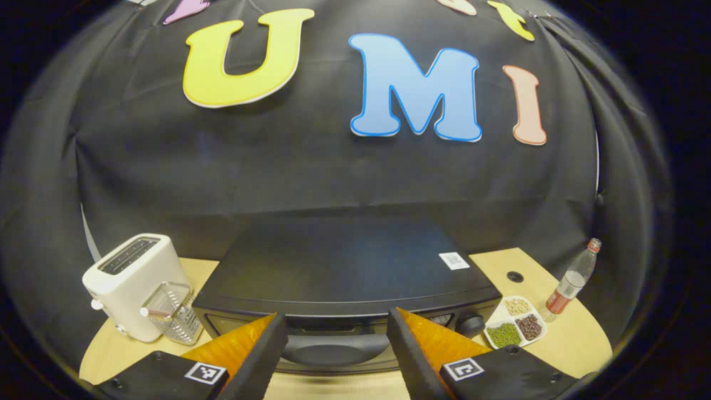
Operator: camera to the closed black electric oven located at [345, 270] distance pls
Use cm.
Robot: 24.9
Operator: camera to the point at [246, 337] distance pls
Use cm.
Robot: 9.3
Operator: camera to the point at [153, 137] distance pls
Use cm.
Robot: 38.4
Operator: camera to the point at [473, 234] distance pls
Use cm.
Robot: 61.0
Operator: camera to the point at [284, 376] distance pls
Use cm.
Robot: 23.3
